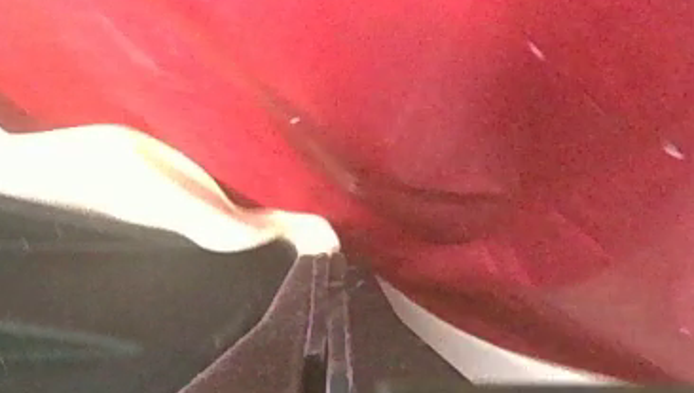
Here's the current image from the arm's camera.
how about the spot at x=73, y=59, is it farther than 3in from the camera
Yes.
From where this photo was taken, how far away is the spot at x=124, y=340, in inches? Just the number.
5.4
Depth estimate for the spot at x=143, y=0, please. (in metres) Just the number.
0.148
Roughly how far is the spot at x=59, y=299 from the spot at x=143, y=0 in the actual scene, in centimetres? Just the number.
5.5
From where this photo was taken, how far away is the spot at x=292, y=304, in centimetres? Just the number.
11.3
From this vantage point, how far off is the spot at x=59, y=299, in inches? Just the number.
5.4
